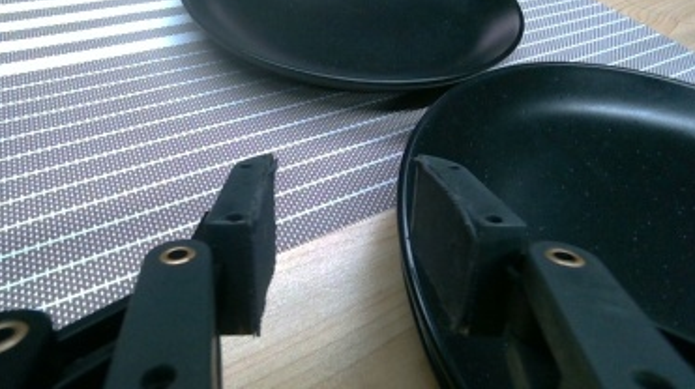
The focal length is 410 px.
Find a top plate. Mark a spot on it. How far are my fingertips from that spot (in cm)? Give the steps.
Where the fingertips would meet: pixel (342, 173), depth: about 11.2 cm
Top plate: pixel (364, 15), depth: about 26.8 cm
Forward = object depth - fingertip depth = 26.8 - 11.2 = 15.6 cm
Right of the fingertips: about 2.8 cm
Down from the fingertips: about -10.1 cm
Total distance = sqrt(forward^2 + right^2 + down^2) = sqrt(15.6^2 + 2.8^2 + (-10.1)^2) = 18.8 cm
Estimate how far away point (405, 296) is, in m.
0.15
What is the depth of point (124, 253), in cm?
15.0
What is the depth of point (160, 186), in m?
0.17
